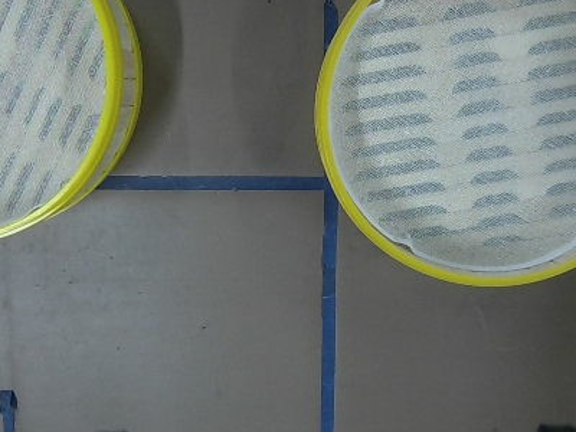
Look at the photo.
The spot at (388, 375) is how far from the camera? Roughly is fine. 20 inches.
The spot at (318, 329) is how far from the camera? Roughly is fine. 20 inches.
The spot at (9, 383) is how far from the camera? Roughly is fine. 20 inches.
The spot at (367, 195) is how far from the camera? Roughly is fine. 18 inches.
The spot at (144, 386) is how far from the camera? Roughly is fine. 20 inches.
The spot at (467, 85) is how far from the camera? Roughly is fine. 17 inches.
